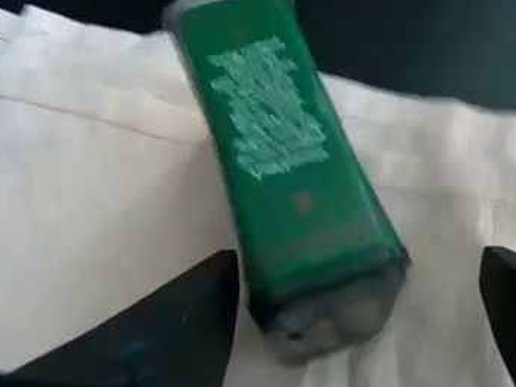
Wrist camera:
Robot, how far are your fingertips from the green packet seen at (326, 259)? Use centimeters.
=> About 1.9 cm
